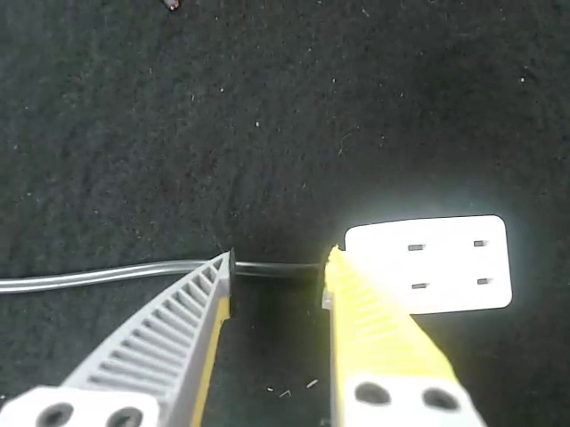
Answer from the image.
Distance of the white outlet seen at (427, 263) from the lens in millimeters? 127
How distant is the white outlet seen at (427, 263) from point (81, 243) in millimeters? 114
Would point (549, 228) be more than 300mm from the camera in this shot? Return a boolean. False
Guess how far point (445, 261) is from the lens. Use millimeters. 127
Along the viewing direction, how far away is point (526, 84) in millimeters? 160
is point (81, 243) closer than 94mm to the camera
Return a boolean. False
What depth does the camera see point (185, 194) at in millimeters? 143
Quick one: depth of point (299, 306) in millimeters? 141
